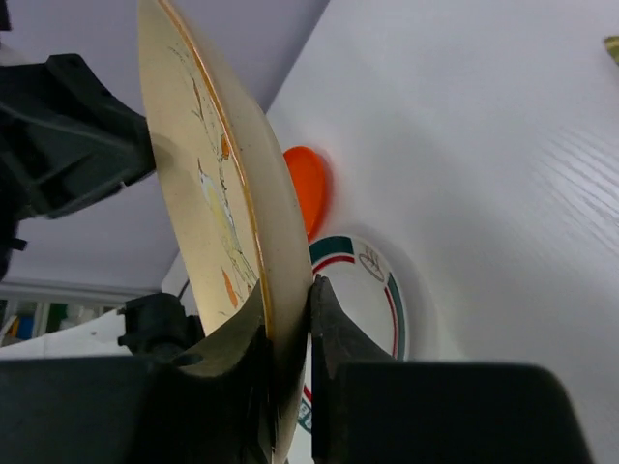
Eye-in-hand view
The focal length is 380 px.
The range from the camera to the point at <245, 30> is fifty-six centimetres.
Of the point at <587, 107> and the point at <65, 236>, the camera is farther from the point at <65, 236>.
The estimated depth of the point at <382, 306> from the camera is thirty-five centimetres.
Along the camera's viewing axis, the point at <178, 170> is twenty-two centimetres out.
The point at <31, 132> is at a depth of twenty-three centimetres.
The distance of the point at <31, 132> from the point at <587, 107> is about thirty-five centimetres.
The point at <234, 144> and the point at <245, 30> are fifty-five centimetres apart.
